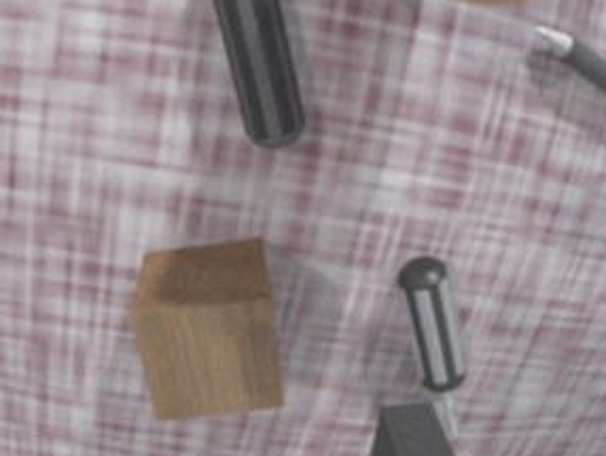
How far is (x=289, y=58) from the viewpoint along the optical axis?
189 millimetres

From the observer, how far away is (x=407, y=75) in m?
0.211

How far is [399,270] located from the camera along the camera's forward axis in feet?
0.801

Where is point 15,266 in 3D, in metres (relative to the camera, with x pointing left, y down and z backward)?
(0.117, 0.017, -0.219)

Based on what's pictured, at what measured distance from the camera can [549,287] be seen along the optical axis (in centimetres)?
26.1

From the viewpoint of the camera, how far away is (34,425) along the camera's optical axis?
0.832 feet

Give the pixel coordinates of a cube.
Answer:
(208, 329)

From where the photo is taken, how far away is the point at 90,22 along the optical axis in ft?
0.610

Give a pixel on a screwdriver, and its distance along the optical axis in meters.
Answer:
[251,24], 0.177 meters

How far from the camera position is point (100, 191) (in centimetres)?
21.2

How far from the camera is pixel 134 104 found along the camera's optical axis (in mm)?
201
